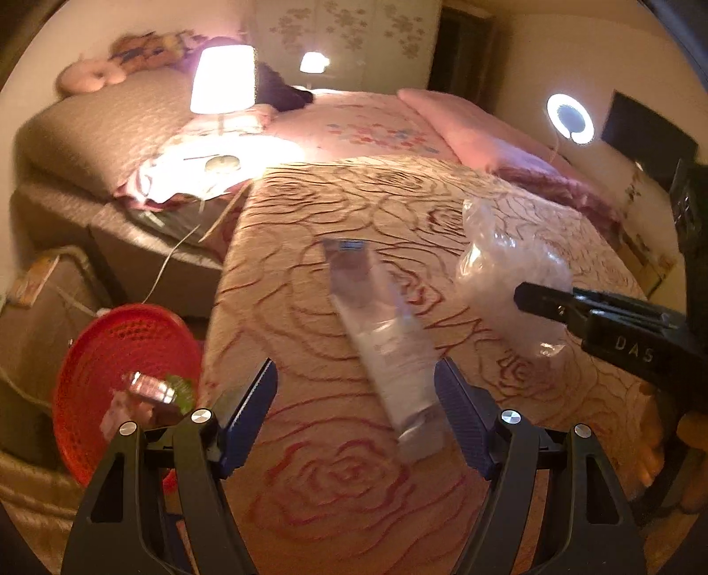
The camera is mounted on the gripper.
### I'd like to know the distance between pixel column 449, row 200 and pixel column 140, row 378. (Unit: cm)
44

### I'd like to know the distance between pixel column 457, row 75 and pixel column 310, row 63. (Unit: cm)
275

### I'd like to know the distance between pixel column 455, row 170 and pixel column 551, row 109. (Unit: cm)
79

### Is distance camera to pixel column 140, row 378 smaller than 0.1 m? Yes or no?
no

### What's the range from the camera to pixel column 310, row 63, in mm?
1606

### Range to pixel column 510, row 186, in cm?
42

